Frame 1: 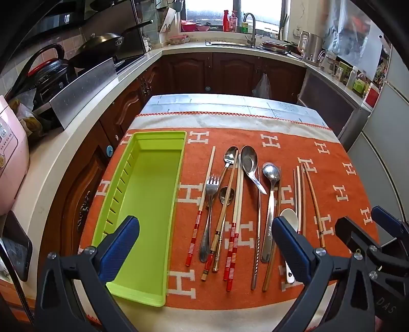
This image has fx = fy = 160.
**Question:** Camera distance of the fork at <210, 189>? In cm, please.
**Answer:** 25.8 centimeters.

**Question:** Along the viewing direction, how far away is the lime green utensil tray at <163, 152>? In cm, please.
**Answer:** 32.9 centimeters.

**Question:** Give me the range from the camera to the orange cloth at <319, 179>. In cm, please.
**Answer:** 28.8 centimeters.

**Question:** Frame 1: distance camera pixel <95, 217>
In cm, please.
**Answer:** 23.7 centimeters.

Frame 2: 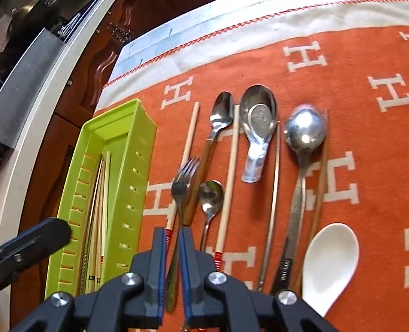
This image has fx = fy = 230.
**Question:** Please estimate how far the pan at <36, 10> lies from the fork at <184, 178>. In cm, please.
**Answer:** 79.6 centimeters.

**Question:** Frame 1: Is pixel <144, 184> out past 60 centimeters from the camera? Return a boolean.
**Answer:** False

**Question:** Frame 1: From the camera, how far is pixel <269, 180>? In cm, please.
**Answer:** 28.7 centimeters.

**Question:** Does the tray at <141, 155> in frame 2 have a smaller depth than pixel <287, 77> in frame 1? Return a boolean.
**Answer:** True

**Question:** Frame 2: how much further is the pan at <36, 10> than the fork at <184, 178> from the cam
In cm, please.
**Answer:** 25.8 centimeters.

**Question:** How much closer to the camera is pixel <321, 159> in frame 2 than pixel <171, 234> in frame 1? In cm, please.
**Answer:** 3.4 centimeters.

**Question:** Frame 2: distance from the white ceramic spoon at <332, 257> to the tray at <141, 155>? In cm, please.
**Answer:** 21.5 centimeters.

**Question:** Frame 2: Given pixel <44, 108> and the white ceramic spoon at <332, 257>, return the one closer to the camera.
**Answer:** The white ceramic spoon at <332, 257>.

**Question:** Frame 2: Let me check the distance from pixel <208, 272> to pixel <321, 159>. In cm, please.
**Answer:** 14.1 centimeters.

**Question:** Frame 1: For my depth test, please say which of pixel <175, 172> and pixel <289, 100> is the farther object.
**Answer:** Pixel <289, 100>.

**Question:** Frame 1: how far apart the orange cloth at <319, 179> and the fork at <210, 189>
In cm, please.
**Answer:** 25.5 centimeters.

